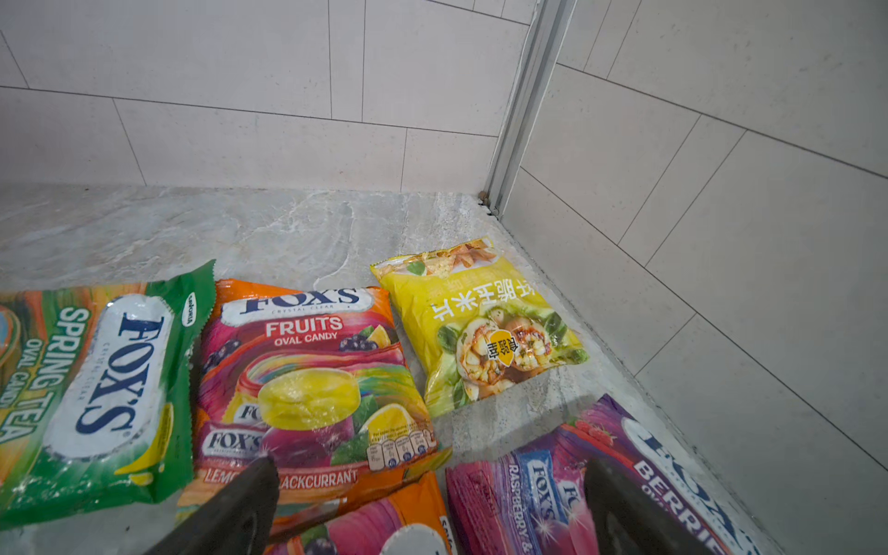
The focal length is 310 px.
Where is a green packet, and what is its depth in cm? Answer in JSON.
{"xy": [97, 348], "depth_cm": 17.1}
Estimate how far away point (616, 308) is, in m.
0.343
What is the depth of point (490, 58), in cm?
40.0
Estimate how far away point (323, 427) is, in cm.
16.6
